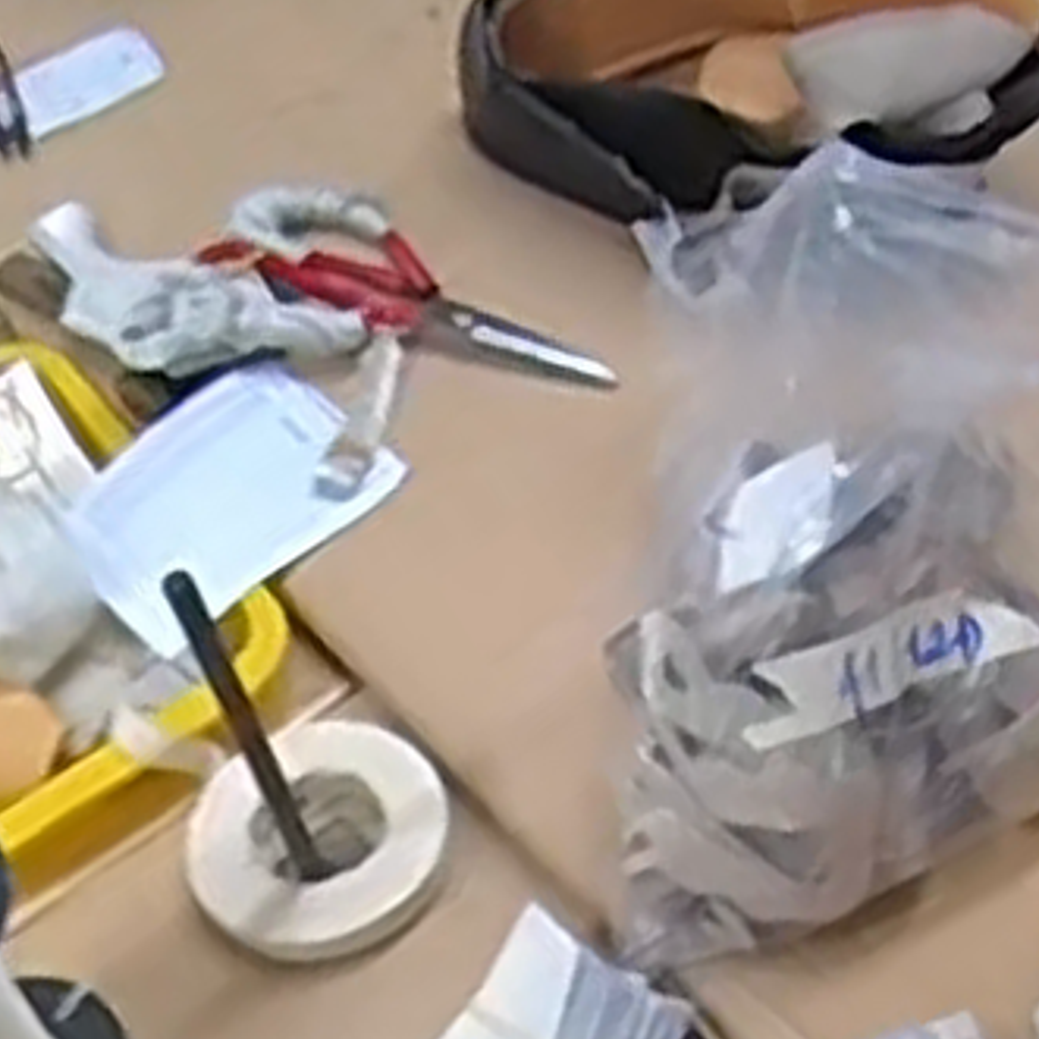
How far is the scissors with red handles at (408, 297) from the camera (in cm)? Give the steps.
Opposite edges: (229, 220), (618, 377)
Physical span ≈ 20.5 cm
Apparent span = √((618 - 229)² + (377 - 220)²) = 419 px
Focal length ≈ 2100 px
Distance = focal length · physical span / apparent span = 2100 · 20.5 / 419 = 102.7 cm
